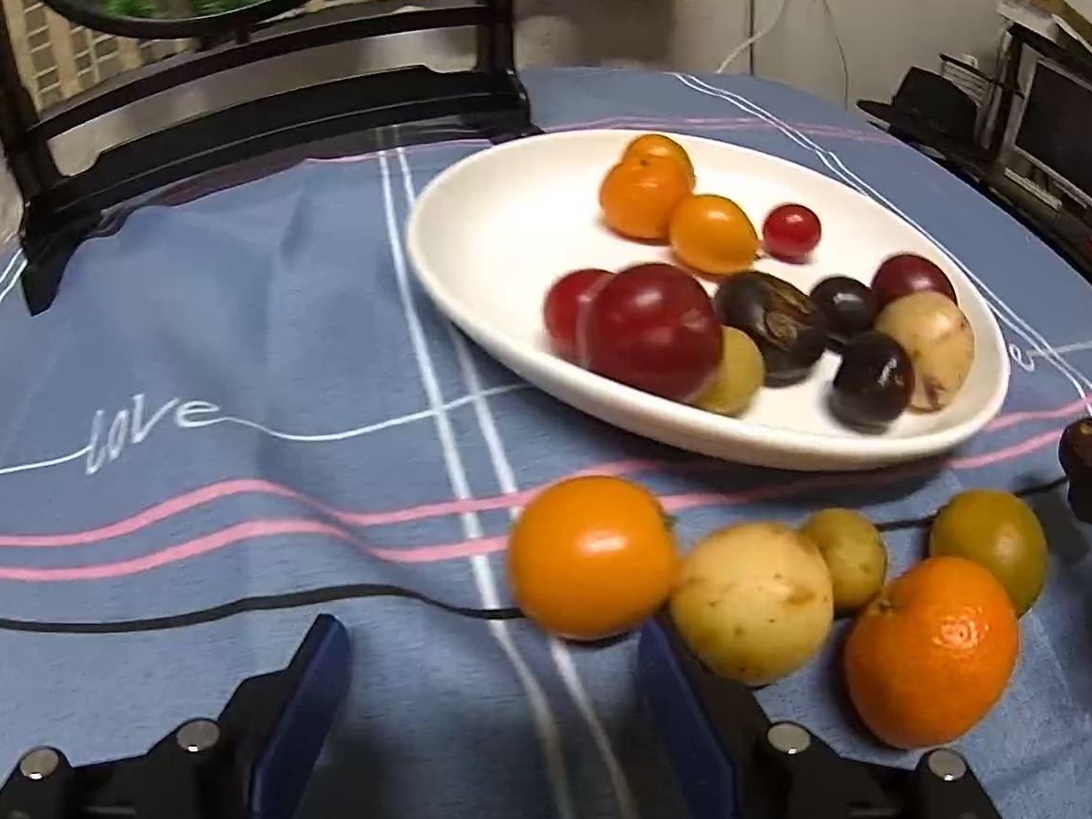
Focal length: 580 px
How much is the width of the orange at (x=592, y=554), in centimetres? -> Looks like 3.6 cm.
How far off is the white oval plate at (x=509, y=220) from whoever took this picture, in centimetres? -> I'd estimate 24.6 cm.
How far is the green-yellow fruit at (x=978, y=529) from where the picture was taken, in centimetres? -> About 11.3 cm.
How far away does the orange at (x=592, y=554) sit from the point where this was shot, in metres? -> That's 0.114 m.
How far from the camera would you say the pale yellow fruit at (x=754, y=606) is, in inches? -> 4.2 in, roughly.
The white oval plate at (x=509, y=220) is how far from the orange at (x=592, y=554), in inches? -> I get 7.4 in.
